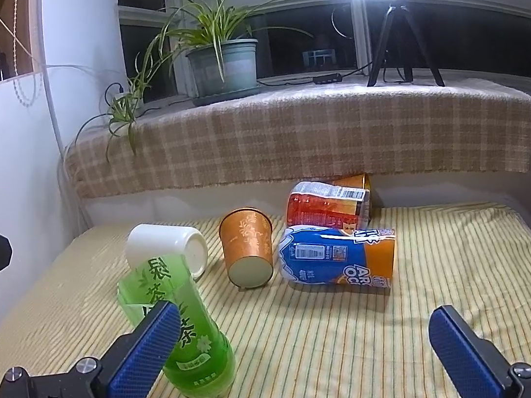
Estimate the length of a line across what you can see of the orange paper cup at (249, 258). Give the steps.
Real size ≈ 10.3 cm
Opposite edges: (241, 208), (255, 288)
Size in the image = √((255 - 241)² + (288 - 208)²) = 81 px
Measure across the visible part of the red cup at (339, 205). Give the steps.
Real size ≈ 10.1 cm
Opposite edges: (288, 203), (369, 207)
Size in the image = √((369 - 288)² + (207 - 203)²) = 81 px
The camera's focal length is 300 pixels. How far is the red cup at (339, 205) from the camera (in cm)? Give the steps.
Depth = focal length · real size / size in the image = 300 · 10.1 / 81 = 37.4 cm
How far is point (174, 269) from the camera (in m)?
0.216
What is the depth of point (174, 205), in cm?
55.1
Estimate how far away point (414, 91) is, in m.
0.397
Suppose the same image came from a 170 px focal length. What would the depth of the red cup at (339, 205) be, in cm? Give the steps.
Depth = focal length · real size / size in the image = 170 · 10.1 / 81 = 21.2 cm
